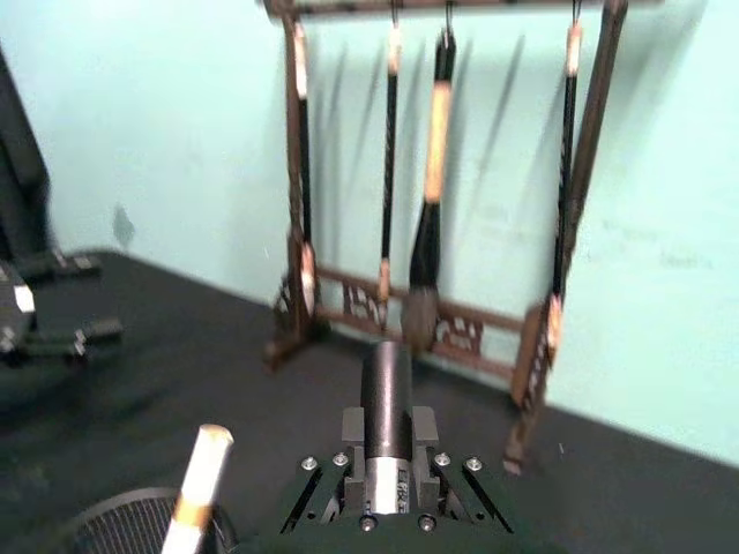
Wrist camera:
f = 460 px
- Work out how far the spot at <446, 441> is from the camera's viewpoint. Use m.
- Looks like 0.384 m.
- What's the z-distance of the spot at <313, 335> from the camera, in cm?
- It's about 51.4 cm away.
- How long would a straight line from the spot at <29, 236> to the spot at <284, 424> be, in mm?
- About 746 mm.
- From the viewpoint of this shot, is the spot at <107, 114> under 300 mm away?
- No
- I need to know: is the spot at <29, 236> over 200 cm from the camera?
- No
